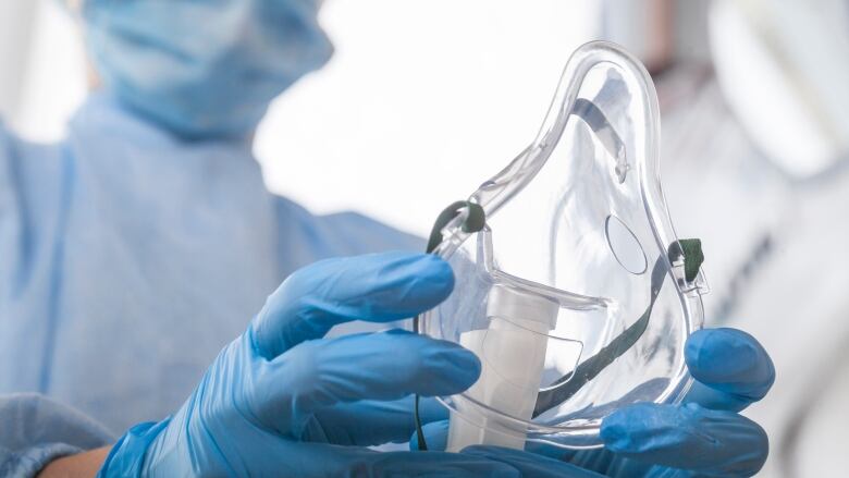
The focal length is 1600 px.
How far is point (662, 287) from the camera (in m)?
0.518
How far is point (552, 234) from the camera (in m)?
0.519
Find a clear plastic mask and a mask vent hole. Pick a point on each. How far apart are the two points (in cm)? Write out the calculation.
Clear plastic mask: at (569, 271), depth ≈ 51.6 cm
Mask vent hole: at (625, 246), depth ≈ 51.9 cm
Gap in the image plane ≈ 2.0 cm
Depth gap = 51.9 - 51.6 = 0.3 cm
Straight-line distance = sqrt(gap in the image plane^2 + depth gap^2) = sqrt(2.0^2 + 0.3^2) = 2.0 cm
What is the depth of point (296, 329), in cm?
50.2
